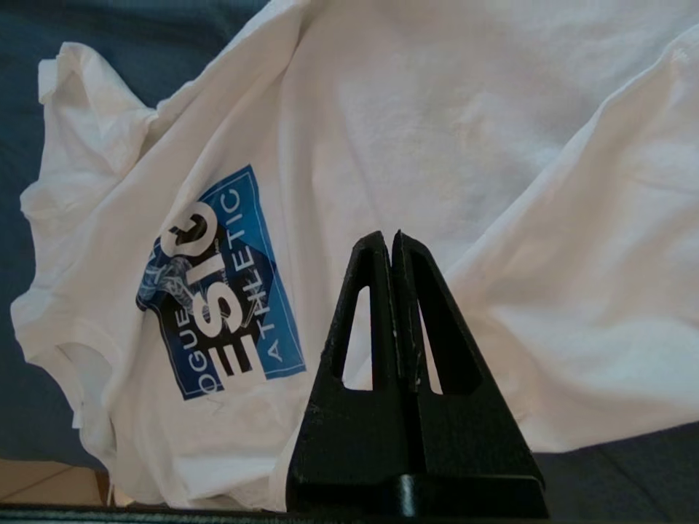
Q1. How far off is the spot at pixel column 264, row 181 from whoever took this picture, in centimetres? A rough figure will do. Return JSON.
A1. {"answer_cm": 30}

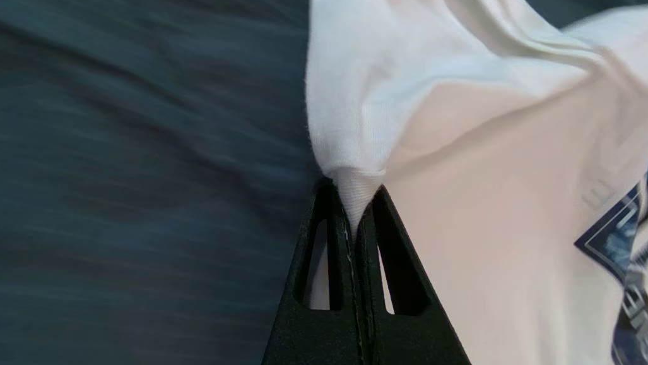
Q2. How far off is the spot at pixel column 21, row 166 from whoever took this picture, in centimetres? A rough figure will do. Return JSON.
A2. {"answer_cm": 13}

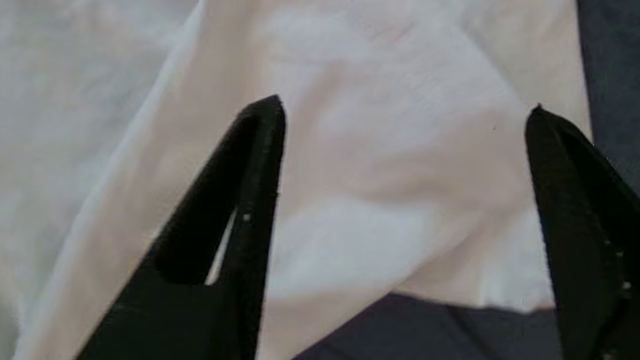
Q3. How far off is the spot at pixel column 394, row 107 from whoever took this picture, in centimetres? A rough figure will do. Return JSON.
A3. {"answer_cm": 20}

